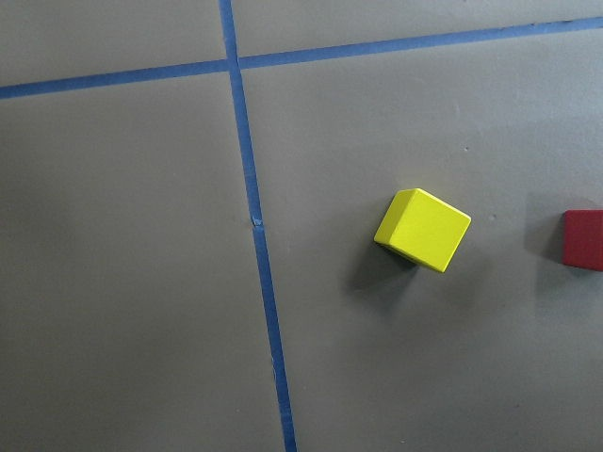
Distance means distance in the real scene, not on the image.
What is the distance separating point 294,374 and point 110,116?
0.863 ft

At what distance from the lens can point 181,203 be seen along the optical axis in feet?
1.191

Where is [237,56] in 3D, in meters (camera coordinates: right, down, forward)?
(-0.053, -0.143, 0.364)

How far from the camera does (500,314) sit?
1.271 feet

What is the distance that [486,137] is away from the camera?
0.382 meters

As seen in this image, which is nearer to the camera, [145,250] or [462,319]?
[145,250]

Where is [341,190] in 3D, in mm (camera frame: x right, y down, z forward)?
(34, -32, 373)

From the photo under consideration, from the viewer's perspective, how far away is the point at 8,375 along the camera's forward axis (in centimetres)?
35.5

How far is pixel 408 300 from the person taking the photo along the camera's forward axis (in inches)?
14.99

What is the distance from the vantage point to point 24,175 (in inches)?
13.87

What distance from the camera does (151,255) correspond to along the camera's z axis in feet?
1.188

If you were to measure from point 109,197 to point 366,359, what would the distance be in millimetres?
255

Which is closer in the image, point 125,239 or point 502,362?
point 125,239

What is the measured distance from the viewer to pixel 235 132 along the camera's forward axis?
365 mm

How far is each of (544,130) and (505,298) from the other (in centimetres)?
15.3

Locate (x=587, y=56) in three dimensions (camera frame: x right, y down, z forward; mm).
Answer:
(254, -153, 387)

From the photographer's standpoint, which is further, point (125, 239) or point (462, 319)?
point (462, 319)

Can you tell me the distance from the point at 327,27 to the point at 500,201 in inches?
8.32

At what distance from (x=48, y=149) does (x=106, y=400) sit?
212 millimetres

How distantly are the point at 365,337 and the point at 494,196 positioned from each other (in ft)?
0.549

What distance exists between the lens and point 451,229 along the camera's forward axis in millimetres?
331
